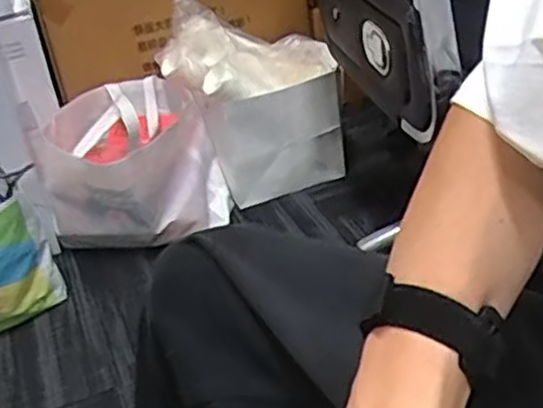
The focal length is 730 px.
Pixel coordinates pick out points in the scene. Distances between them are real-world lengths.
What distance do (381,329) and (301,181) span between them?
127.4cm

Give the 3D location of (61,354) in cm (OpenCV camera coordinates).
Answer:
(-35.0, 25.0, 124.3)

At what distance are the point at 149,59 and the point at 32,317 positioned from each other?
639mm

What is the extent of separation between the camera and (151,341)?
50.1 centimetres

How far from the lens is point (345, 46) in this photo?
120.3 cm

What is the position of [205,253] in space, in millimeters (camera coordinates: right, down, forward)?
(-45, 33, 496)

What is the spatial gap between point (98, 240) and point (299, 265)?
1.036 meters

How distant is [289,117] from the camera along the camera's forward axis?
1508 mm

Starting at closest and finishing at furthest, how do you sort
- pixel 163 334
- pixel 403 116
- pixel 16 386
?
pixel 163 334
pixel 403 116
pixel 16 386

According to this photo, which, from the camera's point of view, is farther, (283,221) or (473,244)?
(283,221)

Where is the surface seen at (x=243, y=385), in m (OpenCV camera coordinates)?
(-0.018, 0.115, 0.467)

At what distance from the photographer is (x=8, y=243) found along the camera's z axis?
1266 mm

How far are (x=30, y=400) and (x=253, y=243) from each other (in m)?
0.799

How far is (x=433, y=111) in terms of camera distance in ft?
3.008

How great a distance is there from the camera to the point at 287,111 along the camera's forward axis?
4.918ft

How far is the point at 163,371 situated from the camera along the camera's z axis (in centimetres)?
48.7

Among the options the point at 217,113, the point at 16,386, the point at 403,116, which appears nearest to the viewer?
the point at 403,116

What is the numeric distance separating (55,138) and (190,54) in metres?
0.317

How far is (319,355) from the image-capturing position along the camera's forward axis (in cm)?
45.2

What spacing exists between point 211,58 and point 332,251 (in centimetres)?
103.7

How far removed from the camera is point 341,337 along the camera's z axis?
44.3 cm

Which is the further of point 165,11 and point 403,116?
point 165,11
